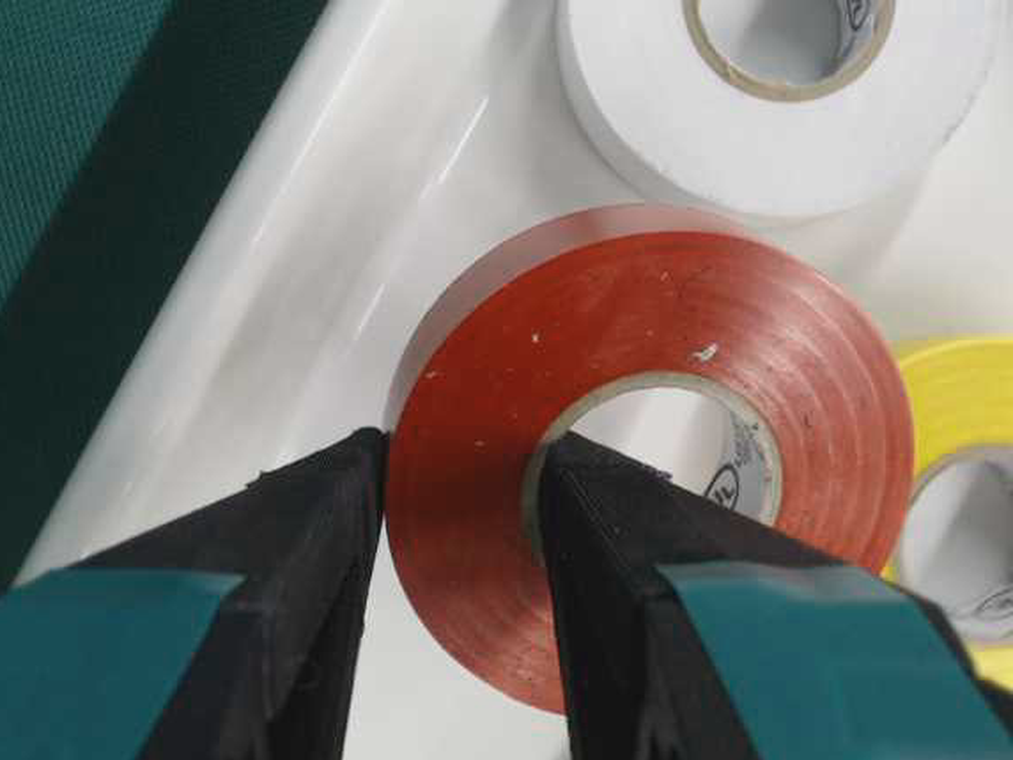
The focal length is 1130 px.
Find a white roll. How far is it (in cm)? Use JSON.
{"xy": [707, 133], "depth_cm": 19.4}
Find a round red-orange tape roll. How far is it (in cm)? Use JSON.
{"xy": [806, 385], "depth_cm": 13.6}
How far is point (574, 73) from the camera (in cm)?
19.7
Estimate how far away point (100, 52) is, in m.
0.208
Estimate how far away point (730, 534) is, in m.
0.108
